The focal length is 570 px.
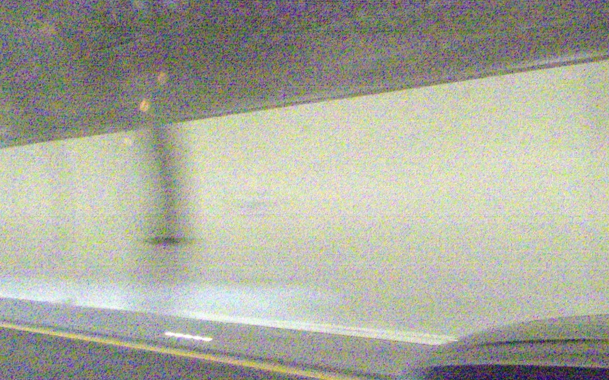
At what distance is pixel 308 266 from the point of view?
7.87 m

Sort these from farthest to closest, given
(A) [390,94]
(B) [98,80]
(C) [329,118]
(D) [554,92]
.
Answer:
1. (B) [98,80]
2. (C) [329,118]
3. (A) [390,94]
4. (D) [554,92]

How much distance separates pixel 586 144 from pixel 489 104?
1119 mm

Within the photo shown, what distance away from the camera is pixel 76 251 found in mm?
11191

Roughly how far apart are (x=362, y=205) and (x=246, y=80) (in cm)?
242

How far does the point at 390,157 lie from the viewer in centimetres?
721

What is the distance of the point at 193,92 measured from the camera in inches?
350

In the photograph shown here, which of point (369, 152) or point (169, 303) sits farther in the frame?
point (169, 303)

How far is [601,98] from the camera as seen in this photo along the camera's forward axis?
567 centimetres

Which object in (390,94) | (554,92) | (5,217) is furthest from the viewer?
(5,217)

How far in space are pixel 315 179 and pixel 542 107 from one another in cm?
318

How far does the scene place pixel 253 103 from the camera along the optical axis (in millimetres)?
8325

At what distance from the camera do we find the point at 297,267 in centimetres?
799

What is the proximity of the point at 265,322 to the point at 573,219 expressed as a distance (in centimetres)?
434

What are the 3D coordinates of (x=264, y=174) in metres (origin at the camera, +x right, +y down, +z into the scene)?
(-0.57, -0.21, 8.48)

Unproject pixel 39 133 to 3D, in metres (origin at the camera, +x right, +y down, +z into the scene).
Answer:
(-5.10, -1.05, 11.62)

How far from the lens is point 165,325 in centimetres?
823

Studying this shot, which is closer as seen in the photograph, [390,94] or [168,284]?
[390,94]

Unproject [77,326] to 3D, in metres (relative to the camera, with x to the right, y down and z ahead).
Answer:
(-3.20, 1.88, 8.32)

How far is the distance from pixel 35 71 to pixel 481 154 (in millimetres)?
8258

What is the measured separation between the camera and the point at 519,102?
612 cm

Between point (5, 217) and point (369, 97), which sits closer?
point (369, 97)

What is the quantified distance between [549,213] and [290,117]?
368cm
